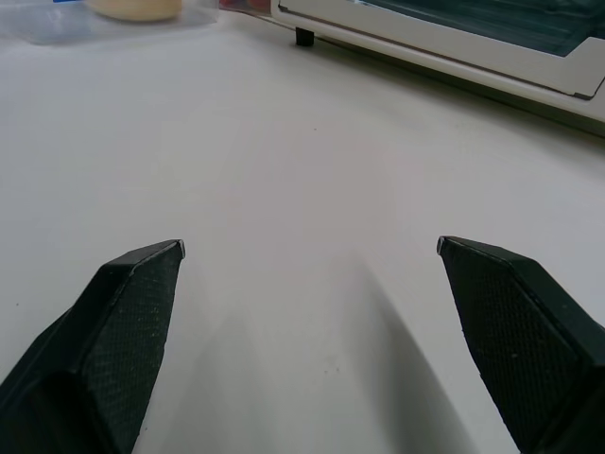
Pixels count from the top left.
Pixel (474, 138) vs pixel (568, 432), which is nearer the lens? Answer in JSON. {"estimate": "pixel (568, 432)"}
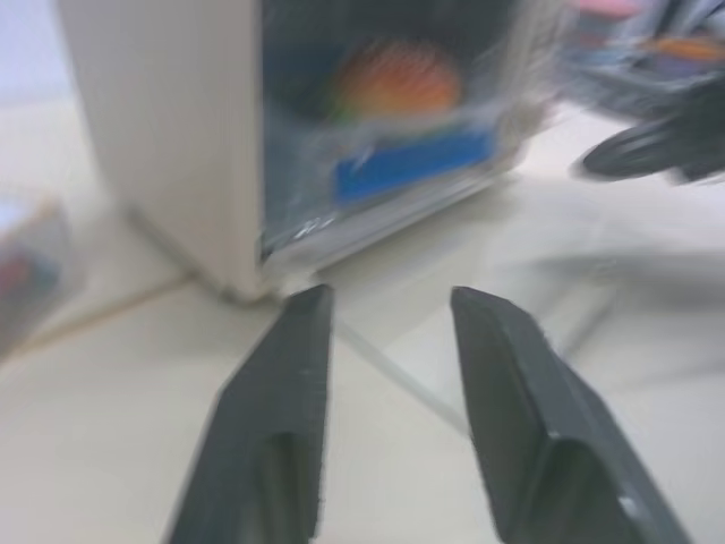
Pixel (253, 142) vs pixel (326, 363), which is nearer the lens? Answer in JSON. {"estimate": "pixel (326, 363)"}
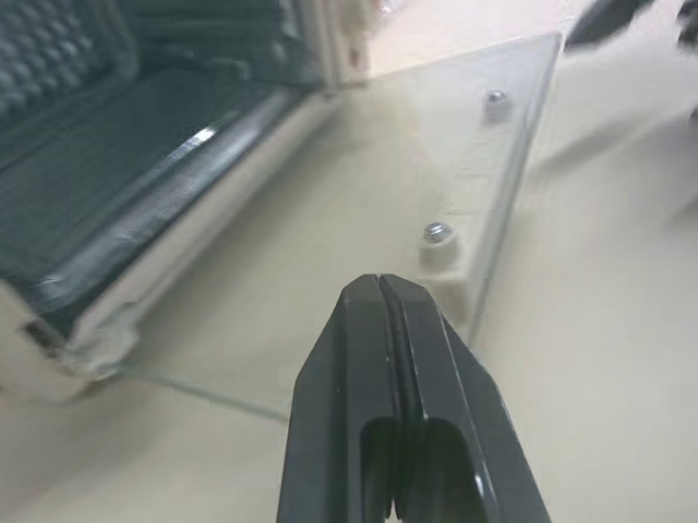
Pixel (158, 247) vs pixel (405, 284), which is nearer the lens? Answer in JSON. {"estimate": "pixel (405, 284)"}
